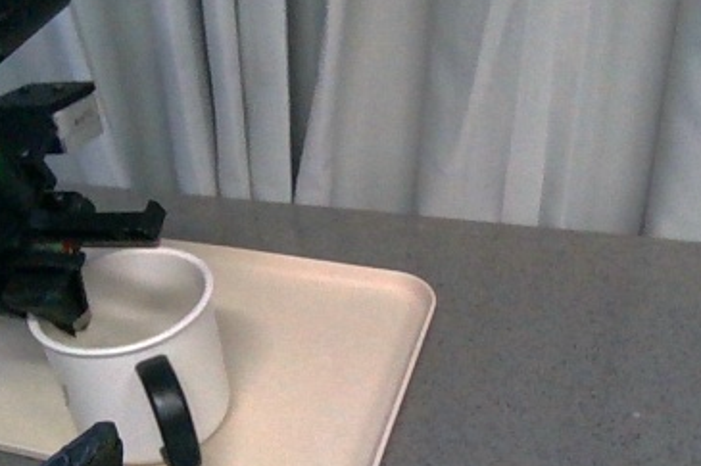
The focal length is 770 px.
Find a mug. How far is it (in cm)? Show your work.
Position in the image: (143, 369)
Opposite edges: (66, 400), (218, 326)
Span in pixels = √((218 - 66)² + (400 - 326)²) = 169 px
Actual span ≈ 9.1 cm
Depth = focal length · actual span / span in pixels = 770 · 9.1 / 169 = 41.5 cm
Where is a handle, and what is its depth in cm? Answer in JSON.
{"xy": [181, 451], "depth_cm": 38.2}
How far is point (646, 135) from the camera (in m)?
0.60
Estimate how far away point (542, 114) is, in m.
0.58
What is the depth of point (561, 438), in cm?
43.7
